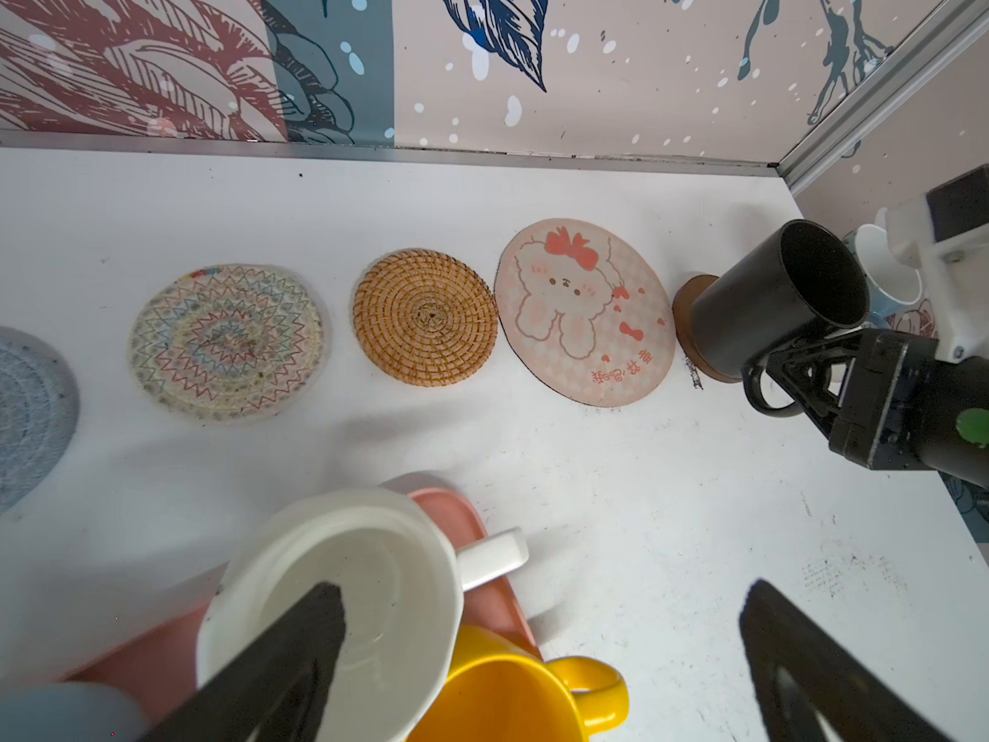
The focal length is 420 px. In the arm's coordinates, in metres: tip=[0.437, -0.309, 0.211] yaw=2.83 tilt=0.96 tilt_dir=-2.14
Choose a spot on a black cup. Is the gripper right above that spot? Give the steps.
Black cup: pixel (777, 295)
Going straight down, the gripper lands at: (463, 593)
Gap right in the picture ≈ 0.216 m
Gap up in the picture ≈ 0.177 m
Picture right, in the arm's axes = (cos(yaw), sin(yaw)) = (cos(2.83), sin(2.83)) = (-0.952, 0.307)
Picture up, in the arm's axes = (-sin(yaw), cos(yaw)) = (-0.307, -0.952)
Move = gap right × picture right + gap up × picture up = 0.216 × (-0.952, 0.307) + 0.177 × (-0.307, -0.952) = (-0.260, -0.102) m
New position = tip + move = (0.437, -0.309) + (-0.260, -0.102) = (0.177, -0.411) m
Distance to move = √((-0.260)² + (-0.102)²) = 0.279 m
Lined up (within 0.02 m)? 0.279 ≥ 0.02, so no
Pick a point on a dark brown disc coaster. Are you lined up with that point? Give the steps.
Dark brown disc coaster: pixel (691, 322)
Going straight down, the gripper lands at: (463, 593)
Gap right in the picture ≈ 0.219 m
Gap up in the picture ≈ 0.208 m
Picture right, in the arm's axes = (cos(yaw), sin(yaw)) = (cos(2.83), sin(2.83)) = (-0.952, 0.307)
Picture up, in the arm's axes = (-sin(yaw), cos(yaw)) = (-0.307, -0.952)
Move = gap right × picture right + gap up × picture up = 0.219 × (-0.952, 0.307) + 0.208 × (-0.307, -0.952) = (-0.272, -0.131) m
New position = tip + move = (0.437, -0.309) + (-0.272, -0.131) = (0.165, -0.440) m
Distance to move = √((-0.272)² + (-0.131)²) = 0.302 m
Lined up (within 0.02 m)? 0.302 ≥ 0.02, so no
